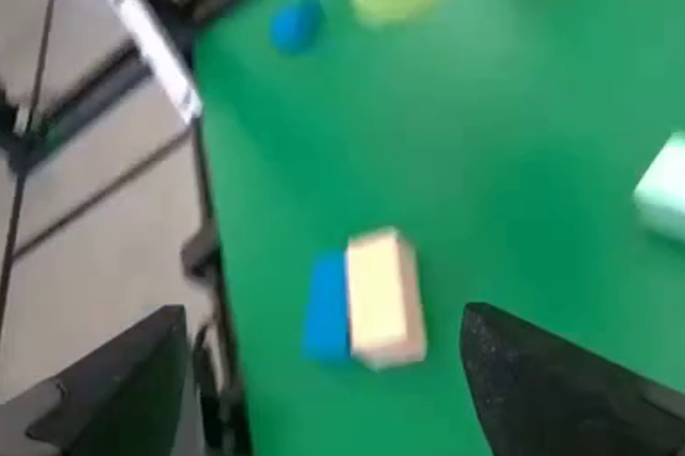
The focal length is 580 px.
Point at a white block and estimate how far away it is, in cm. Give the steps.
Pixel: (383, 303)
Edges: (374, 233), (391, 366)
Apparent size = sqrt((391 - 374)^2 + (366 - 233)^2) = 134 px
Actual size: about 7.0 cm
Depth = focal length * actual size / apparent size = 580 * 7.0 / 134 = 30.3 cm
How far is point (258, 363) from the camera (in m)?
0.357
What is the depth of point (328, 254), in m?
0.342
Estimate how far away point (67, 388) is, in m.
0.071
